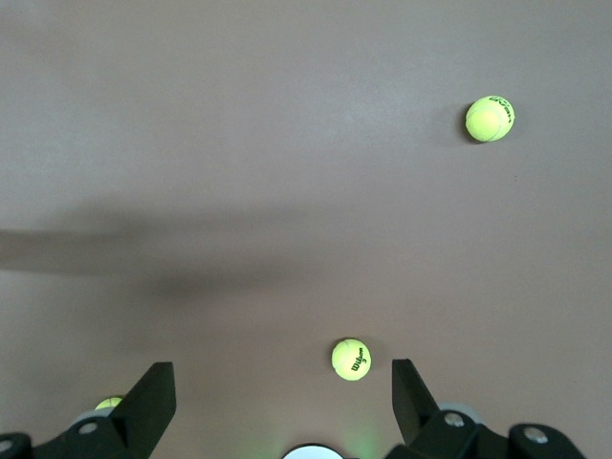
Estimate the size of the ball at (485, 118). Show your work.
Real span ≈ 6.6 cm
Opposite edges: (466, 118), (513, 118)
Span in pixels = 513 - 466 = 47 px
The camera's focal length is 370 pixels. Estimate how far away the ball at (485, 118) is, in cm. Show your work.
Depth = focal length · real span / span in pixels = 370 · 6.6 / 47 = 52.0 cm
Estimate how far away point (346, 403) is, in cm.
70.9
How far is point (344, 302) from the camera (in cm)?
66.6
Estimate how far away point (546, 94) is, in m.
0.582
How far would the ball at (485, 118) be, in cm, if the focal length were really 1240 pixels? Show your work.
Depth = focal length · real span / span in pixels = 1240 · 6.6 / 47 = 174.1 cm
